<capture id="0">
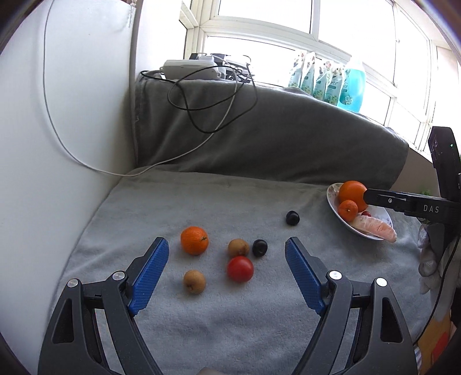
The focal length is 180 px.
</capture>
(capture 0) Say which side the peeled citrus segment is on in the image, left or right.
right
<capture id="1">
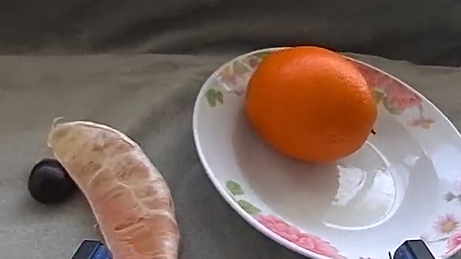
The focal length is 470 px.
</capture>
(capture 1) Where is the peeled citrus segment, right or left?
left
